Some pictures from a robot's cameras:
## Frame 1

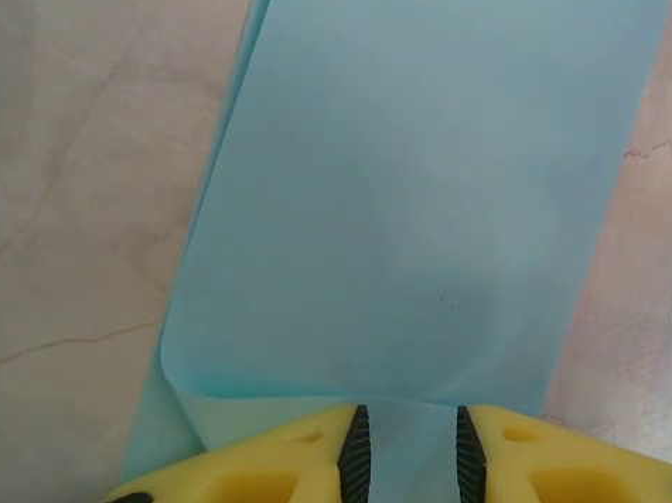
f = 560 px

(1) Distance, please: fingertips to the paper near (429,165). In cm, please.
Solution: 4.5 cm
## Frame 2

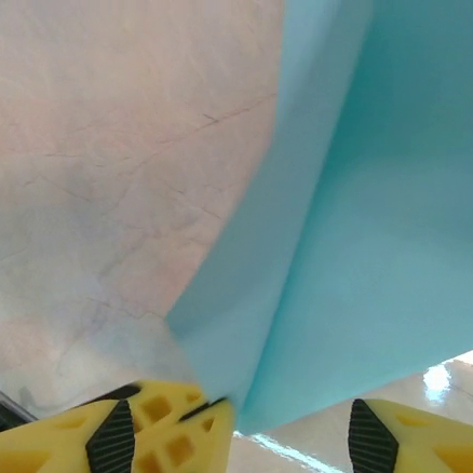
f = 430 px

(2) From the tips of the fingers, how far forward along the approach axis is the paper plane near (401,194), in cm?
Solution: 6.6 cm
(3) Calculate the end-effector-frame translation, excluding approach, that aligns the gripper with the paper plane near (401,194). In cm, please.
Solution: Right 5.3 cm; up 3.1 cm
